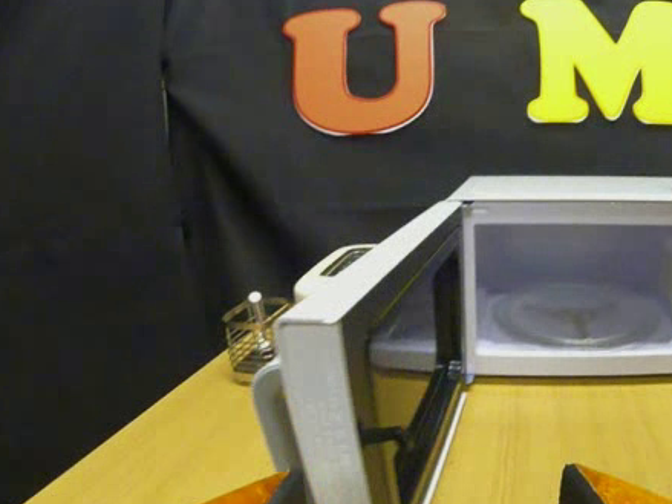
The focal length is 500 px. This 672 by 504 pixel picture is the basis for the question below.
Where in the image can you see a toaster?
(332, 267)

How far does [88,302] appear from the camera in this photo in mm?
796

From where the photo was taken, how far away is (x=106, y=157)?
0.807 m

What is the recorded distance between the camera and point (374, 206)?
88.4 centimetres

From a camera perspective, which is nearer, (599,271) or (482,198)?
(482,198)

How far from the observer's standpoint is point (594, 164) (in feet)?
2.524

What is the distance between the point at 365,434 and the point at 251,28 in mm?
903

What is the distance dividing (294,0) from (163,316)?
0.736 meters

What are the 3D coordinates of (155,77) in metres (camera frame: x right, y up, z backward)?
(-0.370, 0.381, -0.864)

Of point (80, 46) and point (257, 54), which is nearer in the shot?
point (80, 46)

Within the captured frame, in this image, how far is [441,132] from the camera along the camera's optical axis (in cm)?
83.6

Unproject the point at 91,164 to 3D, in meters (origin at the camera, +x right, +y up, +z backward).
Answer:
(-0.444, 0.174, -0.786)

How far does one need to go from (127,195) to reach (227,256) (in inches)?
9.76

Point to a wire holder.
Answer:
(250, 334)

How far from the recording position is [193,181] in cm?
94.6

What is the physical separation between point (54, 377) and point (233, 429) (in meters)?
0.457

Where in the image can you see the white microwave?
[610,278]

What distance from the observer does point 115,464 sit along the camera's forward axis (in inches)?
17.12

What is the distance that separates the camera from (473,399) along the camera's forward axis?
513 millimetres

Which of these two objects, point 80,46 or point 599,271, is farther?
point 80,46
